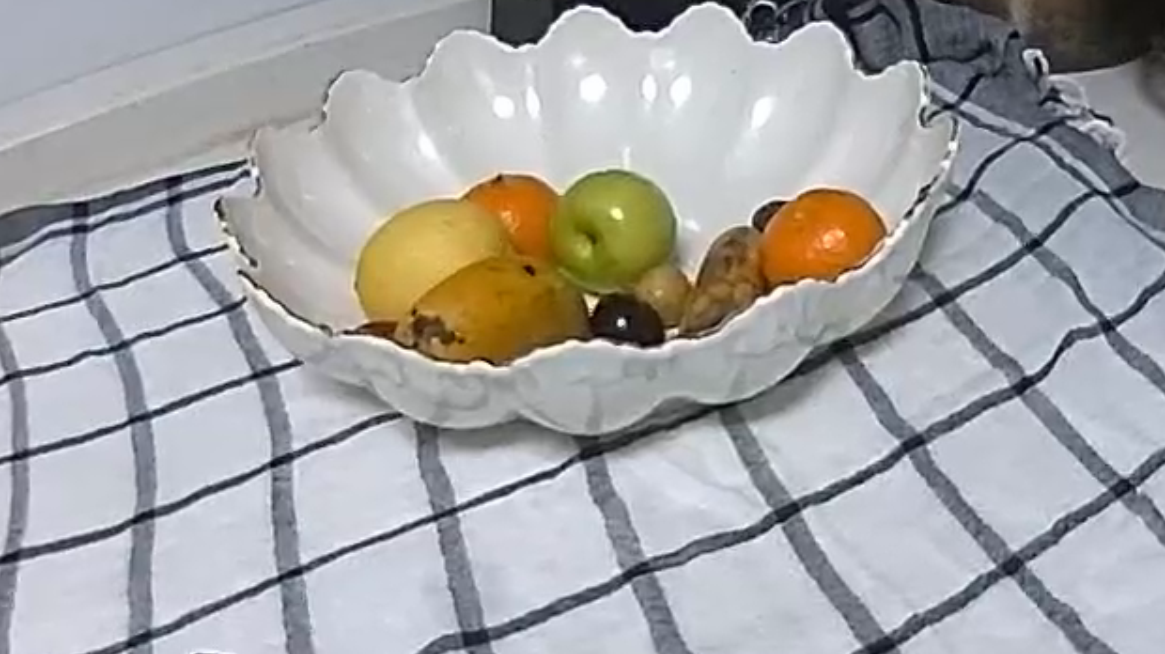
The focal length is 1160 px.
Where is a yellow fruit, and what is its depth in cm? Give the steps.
Position in the image: (431, 258)
Edge pixels: (355, 295), (488, 210)
Size in pixels = sqrt((488 - 355)**2 + (295 - 210)**2) = 158 px
Actual size ~ 5.9 cm
Depth = focal length * actual size / size in pixels = 1160 * 5.9 / 158 = 43.3 cm
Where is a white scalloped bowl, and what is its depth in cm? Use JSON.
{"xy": [600, 98], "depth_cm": 55.3}
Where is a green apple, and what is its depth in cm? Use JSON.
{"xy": [613, 224], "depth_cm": 43.6}
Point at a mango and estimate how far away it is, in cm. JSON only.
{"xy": [506, 309], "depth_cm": 37.3}
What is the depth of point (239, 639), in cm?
33.2
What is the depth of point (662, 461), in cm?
39.2
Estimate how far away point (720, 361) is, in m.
0.36
